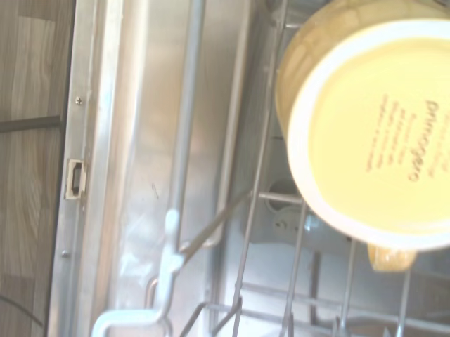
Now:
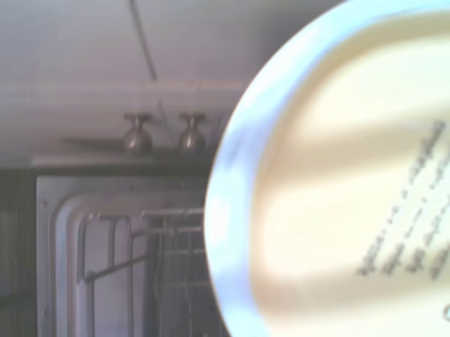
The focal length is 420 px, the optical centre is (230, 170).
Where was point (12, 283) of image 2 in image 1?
[41, 112]
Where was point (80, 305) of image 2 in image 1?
[134, 113]
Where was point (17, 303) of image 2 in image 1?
[45, 136]
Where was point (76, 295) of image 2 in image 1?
[131, 97]
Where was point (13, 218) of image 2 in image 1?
[48, 31]
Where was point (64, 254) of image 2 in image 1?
[118, 29]
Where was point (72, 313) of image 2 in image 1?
[121, 122]
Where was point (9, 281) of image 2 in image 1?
[38, 109]
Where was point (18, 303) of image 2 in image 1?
[47, 137]
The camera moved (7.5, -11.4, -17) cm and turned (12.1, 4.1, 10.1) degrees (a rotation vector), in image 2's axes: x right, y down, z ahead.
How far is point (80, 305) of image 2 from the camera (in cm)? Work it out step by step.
In image 1: (134, 113)
Lens distortion: small
Without the rotation = (134, 113) rotated by (-12.1, -4.1, -10.1) degrees = (101, 222)
Shift in y = 222 − 305 = -83 px
Pixels from centre = 222 − 170 = 52 px
Depth = (focal length × move down − pixels from centre × move ahead) ÷ shift = (420 × (-11.4) − 52 × (-17)) ÷ (-83) = (-4788 − (-884)) ÷ (-83) = -3904 ÷ (-83) = 47.0 cm
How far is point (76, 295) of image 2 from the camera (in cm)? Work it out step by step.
In image 1: (131, 97)
Lens distortion: small
Without the rotation = (131, 97) rotated by (-12.1, -4.1, -10.1) degrees = (96, 207)
Shift in y = 207 − 295 = -88 px
Pixels from centre = 207 − 170 = 37 px
Depth = (focal length × move down − pixels from centre × move ahead) ÷ shift = (420 × (-11.4) − 37 × (-17)) ÷ (-88) = (-4788 − (-629)) ÷ (-88) = -4159 ÷ (-88) = 47.3 cm
